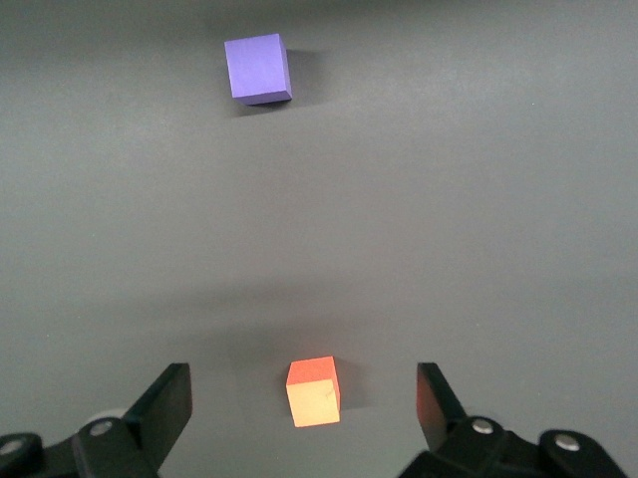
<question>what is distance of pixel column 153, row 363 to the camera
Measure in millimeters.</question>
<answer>560 mm.</answer>
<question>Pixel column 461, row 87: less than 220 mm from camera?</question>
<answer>Nope.</answer>
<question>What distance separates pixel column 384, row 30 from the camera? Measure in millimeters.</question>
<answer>462 mm.</answer>
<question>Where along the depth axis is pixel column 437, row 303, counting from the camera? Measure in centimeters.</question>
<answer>52.5 cm.</answer>
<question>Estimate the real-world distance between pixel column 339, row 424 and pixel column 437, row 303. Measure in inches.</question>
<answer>9.2 in.</answer>
